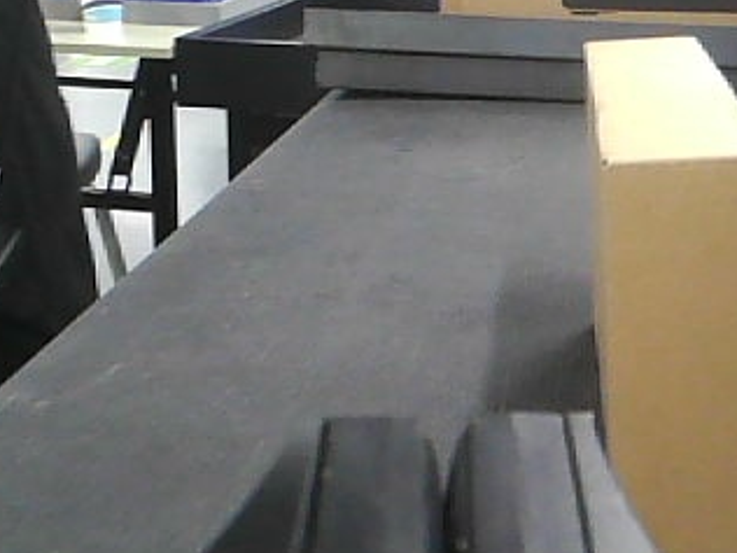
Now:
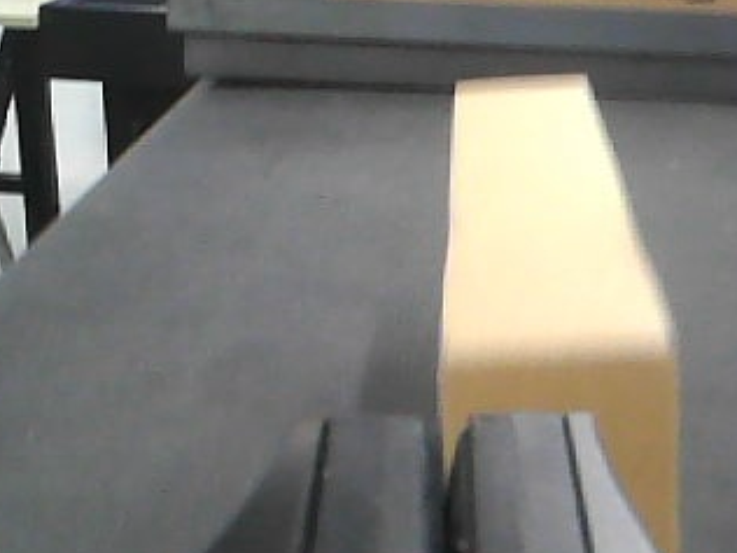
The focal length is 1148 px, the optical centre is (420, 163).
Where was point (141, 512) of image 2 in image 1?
[326, 378]
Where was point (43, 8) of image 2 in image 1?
[178, 40]
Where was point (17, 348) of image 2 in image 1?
[205, 275]
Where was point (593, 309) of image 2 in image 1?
[715, 142]
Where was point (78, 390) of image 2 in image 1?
[260, 303]
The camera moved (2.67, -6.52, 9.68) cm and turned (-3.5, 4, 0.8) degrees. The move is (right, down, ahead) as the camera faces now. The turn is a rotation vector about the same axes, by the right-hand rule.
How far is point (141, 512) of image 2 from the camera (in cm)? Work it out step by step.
Same point in image 1: (326, 378)
Lens distortion: small
With the camera's turn undone = (326, 378) rotated by (3.5, -4, -0.8) degrees = (249, 309)
Disparity in y = 309 - 512 = -203 px
Pixels from centre = 309 - 163 = 146 px
Depth = (focal length * move down - pixels from centre * move ahead) / disparity = (1148 * (-6.52) - 146 * 9.68) / (-203) = (-7484.96 - 1413.28) / (-203) = -8898.24 / (-203) = 43.8 cm
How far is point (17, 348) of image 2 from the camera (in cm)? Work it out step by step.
Same point in image 1: (205, 275)
Lens distortion: small
With the camera's turn undone = (205, 275) rotated by (3.5, -4, -0.8) degrees = (123, 209)
Disparity in y = 209 - 348 = -139 px
Pixels from centre = 209 - 163 = 46 px
Depth = (focal length * move down - pixels from centre * move ahead) / disparity = (1148 * (-6.52) - 46 * 9.68) / (-139) = (-7484.96 - 445.28) / (-139) = -7930.24 / (-139) = 57.1 cm
